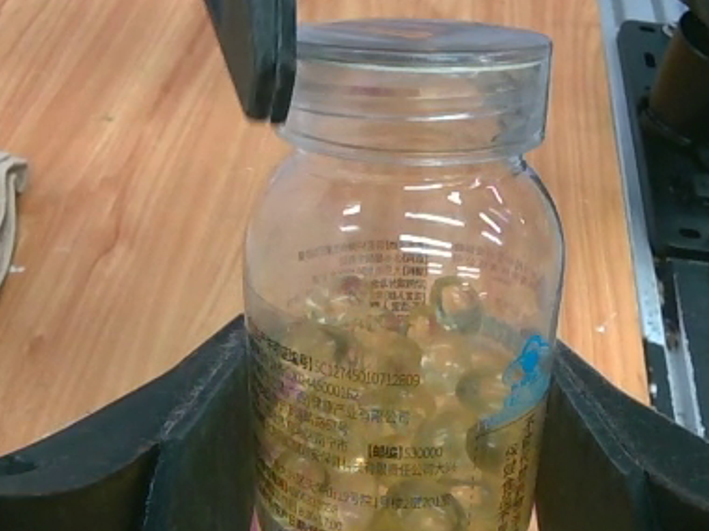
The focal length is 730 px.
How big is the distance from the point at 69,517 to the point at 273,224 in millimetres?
50

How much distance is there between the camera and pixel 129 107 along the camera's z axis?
40.5 centimetres

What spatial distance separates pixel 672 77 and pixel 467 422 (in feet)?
1.116

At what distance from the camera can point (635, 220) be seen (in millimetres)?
369

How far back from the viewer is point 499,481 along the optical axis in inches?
4.25

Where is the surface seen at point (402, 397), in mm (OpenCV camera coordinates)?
(6, 18, 98)

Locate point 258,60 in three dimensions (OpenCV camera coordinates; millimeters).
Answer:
(-10, -23, 80)

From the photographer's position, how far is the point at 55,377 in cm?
30.2

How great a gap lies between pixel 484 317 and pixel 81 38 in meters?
0.415

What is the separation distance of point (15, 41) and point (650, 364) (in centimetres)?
39.3

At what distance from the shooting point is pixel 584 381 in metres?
0.109

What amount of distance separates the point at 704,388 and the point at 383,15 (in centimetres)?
30.2

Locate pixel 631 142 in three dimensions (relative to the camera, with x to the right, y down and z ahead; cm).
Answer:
(15.9, -7.1, 40.7)

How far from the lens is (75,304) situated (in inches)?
12.76

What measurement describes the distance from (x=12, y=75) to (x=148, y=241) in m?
0.152

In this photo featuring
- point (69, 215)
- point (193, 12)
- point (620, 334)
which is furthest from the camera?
point (193, 12)

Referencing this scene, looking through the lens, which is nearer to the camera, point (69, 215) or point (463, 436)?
point (463, 436)

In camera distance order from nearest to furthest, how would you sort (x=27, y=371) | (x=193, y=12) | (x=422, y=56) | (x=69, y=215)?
(x=422, y=56) → (x=27, y=371) → (x=69, y=215) → (x=193, y=12)

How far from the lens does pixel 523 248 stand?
0.321 feet

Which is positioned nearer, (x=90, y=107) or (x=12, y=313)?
(x=12, y=313)

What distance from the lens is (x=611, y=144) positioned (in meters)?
0.404

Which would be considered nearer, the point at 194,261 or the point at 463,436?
the point at 463,436

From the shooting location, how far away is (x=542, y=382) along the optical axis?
107 millimetres
